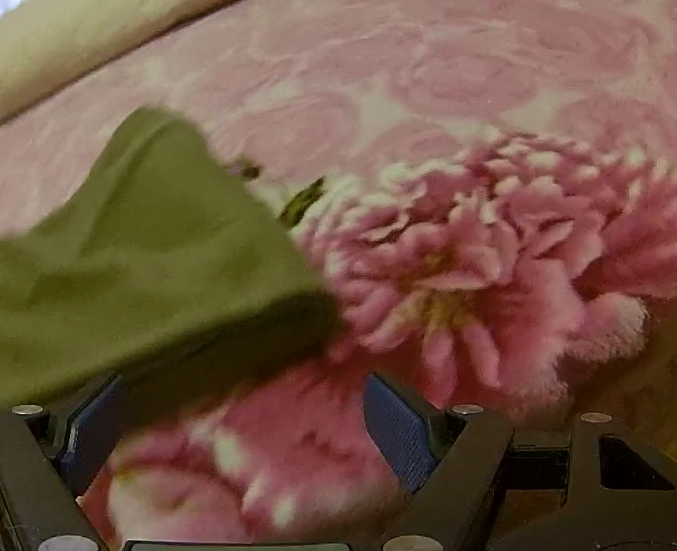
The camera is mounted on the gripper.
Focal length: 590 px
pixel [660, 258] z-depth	24.2 cm
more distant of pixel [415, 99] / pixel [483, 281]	pixel [415, 99]
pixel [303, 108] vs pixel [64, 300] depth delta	17.0 cm
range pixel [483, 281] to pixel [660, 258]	8.6 cm
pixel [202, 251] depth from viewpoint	27.9 cm
